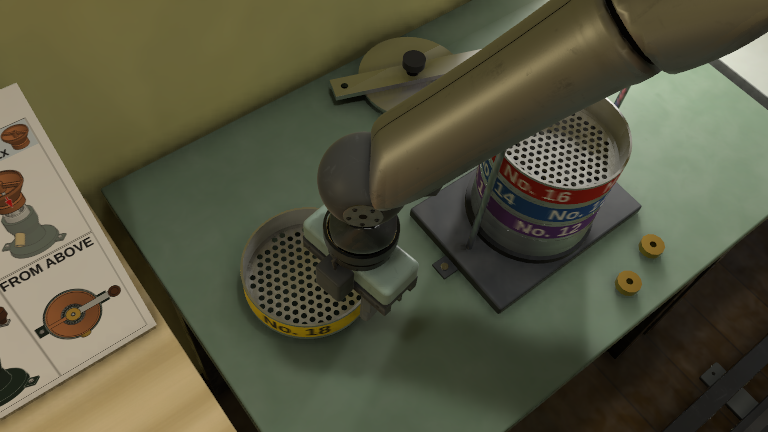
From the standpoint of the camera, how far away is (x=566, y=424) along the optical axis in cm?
153.5

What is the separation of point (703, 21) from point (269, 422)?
1.898 feet

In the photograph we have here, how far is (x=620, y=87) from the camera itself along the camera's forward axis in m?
0.438

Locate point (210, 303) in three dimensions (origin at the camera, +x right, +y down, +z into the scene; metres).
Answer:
(-0.200, 0.101, 0.829)

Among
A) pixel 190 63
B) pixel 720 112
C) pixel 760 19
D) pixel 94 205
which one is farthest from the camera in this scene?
pixel 720 112

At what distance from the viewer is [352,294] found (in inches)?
33.36

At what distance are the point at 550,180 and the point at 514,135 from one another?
1.052 feet

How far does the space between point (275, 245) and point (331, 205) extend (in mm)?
325

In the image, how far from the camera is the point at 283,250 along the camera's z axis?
0.872 meters

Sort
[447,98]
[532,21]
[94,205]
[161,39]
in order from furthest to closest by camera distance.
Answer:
[94,205]
[161,39]
[447,98]
[532,21]

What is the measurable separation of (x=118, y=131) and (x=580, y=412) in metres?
1.143

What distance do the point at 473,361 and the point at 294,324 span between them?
0.207 m

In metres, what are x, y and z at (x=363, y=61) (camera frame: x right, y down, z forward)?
(-0.029, -0.221, 1.026)

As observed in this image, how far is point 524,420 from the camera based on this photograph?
1.533 m

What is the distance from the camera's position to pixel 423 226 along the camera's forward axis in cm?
89.1

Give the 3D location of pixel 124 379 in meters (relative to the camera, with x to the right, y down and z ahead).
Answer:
(-0.281, 0.177, 0.776)

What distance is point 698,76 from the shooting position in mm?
1073

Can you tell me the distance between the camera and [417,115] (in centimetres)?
50.3

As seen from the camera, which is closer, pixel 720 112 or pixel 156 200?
pixel 156 200

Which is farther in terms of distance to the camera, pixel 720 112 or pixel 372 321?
pixel 720 112

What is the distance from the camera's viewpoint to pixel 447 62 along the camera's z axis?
3.362 ft

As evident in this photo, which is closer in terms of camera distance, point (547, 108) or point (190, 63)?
point (547, 108)

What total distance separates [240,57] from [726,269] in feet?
4.523
